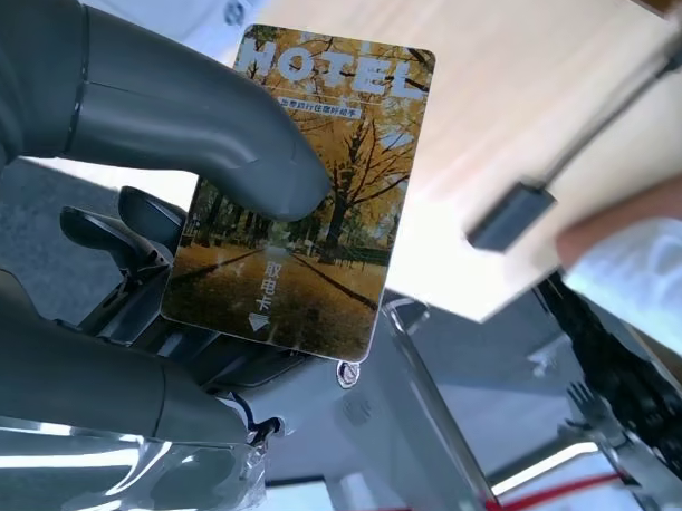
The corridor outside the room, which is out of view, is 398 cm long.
Input: From where this photo was taken, how far away is the card located at [358, 213]? Answer in mm. Roughly is fine. Tell me briefly.
Output: Somewhere near 122 millimetres.
Input: Pick the nearer of the point at [193, 252] and the point at [419, 502]. Tell me briefly.
Output: The point at [193, 252].
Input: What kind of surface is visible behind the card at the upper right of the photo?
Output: A light wood-coloured tabletop
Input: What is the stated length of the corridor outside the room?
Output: The corridor is stated to be 398 cm long.
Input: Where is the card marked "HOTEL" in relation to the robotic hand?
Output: Held in the robotic hand's grip
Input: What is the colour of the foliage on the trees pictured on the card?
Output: The foliage pictured on the card is golden yellow.
